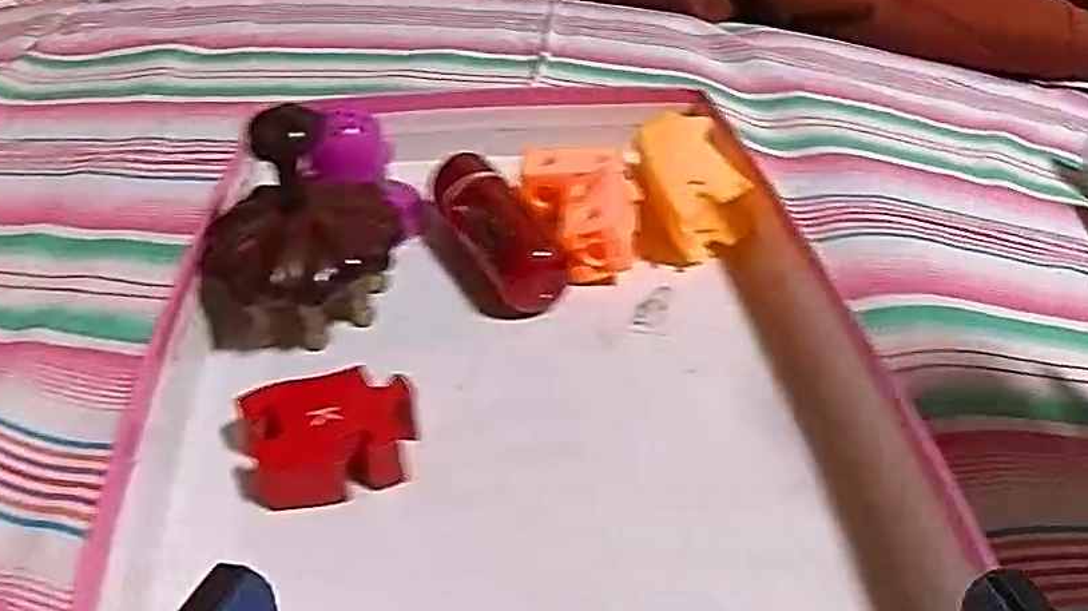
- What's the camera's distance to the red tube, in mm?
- 247 millimetres
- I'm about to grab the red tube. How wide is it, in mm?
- 26 millimetres
